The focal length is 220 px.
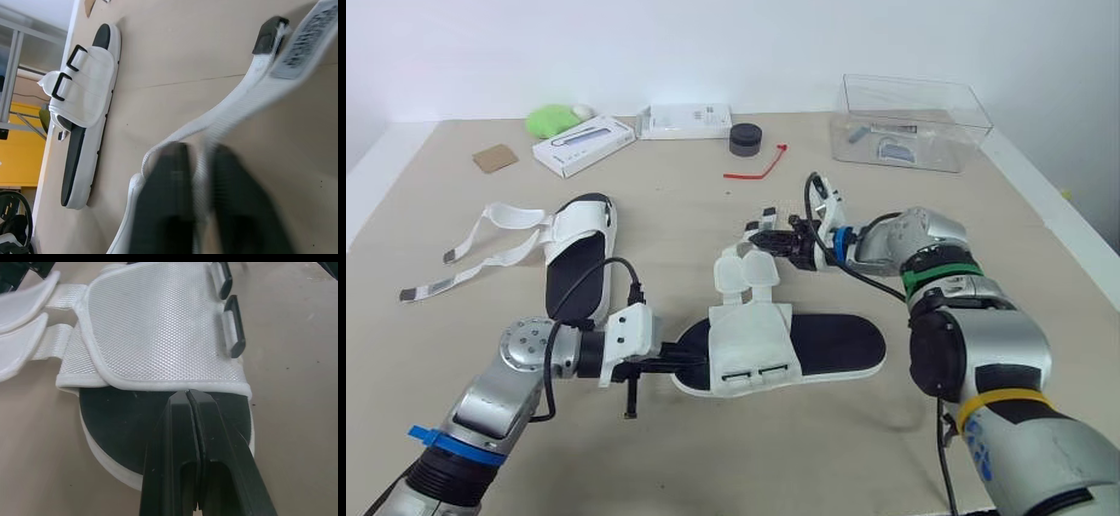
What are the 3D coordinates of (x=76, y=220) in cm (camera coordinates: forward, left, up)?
(32.8, 13.6, -13.8)

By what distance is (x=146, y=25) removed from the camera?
0.24 m

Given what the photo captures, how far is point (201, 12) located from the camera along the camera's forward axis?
164 millimetres

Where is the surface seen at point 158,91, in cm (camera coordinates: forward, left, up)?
(19.7, 1.0, 3.1)

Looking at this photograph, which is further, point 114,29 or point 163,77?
point 114,29

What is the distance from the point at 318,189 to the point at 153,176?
63 millimetres

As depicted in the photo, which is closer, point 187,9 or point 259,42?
point 259,42

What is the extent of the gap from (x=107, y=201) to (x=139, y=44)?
18.2 cm

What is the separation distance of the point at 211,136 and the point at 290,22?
0.07 metres

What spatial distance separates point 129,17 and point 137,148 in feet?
0.60

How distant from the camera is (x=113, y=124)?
273 millimetres

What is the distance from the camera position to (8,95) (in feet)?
3.73

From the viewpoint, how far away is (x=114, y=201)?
23.8 centimetres

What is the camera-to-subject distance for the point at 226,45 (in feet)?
0.45

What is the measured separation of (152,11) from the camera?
238 mm

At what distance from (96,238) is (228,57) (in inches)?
9.68

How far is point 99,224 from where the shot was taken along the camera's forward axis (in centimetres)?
25.9

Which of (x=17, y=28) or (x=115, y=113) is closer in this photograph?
(x=115, y=113)

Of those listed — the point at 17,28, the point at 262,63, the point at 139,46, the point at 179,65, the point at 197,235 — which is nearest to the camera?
the point at 197,235

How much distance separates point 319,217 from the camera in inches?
3.13

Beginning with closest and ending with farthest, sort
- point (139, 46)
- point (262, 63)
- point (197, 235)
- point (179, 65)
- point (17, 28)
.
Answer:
point (197, 235), point (262, 63), point (179, 65), point (139, 46), point (17, 28)

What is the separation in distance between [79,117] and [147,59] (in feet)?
0.41

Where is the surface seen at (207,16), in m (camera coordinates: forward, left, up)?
(0.157, -0.027, 0.079)
